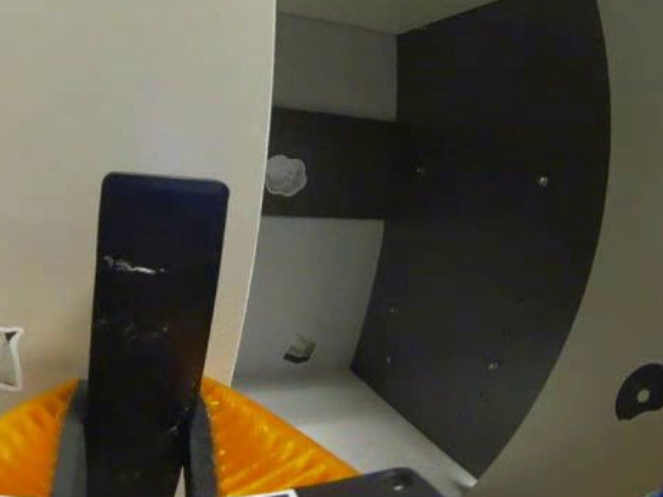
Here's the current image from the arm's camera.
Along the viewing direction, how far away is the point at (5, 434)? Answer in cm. about 8.9 centimeters
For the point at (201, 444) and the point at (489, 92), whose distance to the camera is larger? the point at (489, 92)
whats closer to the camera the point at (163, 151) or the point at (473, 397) the point at (163, 151)
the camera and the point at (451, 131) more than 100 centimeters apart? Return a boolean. false
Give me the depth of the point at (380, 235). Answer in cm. about 53.1 centimeters
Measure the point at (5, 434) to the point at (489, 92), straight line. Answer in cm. about 40.8 centimeters
